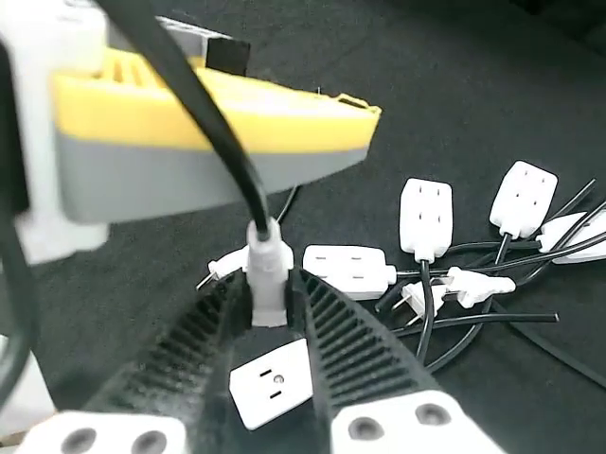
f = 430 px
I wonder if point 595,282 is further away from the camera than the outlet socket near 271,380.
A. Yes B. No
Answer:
A. Yes
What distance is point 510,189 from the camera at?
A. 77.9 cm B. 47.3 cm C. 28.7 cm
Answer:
C. 28.7 cm
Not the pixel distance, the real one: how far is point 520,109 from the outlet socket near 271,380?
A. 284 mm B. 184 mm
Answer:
A. 284 mm
